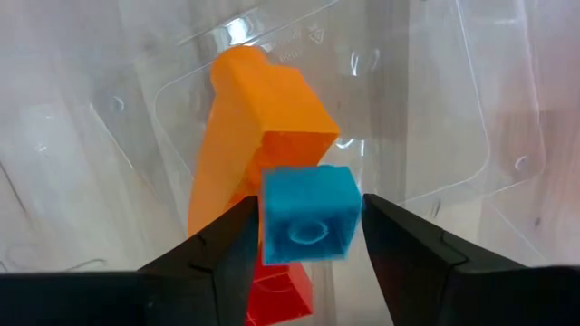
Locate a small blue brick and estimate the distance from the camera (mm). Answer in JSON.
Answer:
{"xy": [310, 227], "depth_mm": 92}

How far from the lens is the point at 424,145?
15.5 cm

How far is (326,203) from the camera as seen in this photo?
9.1 centimetres

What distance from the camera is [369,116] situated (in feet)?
0.493

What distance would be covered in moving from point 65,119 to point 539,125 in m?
0.248

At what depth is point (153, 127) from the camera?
156mm

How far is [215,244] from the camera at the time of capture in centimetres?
6.9

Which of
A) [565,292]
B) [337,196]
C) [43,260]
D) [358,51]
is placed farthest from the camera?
[43,260]

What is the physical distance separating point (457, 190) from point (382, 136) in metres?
0.055

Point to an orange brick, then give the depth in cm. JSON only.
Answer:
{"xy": [264, 128], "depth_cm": 9.3}

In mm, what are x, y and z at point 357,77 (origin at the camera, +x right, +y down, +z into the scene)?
(33, -41, 143)

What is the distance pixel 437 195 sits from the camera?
0.545 ft

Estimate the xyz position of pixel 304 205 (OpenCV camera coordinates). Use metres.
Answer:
(0.005, 0.013, 0.090)

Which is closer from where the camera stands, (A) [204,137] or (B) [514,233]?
(A) [204,137]

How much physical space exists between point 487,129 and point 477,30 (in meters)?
0.049

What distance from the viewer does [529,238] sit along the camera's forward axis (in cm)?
17.5

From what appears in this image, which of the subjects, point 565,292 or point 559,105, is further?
point 559,105

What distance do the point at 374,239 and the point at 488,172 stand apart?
0.351 ft

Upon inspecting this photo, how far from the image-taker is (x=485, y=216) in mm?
170
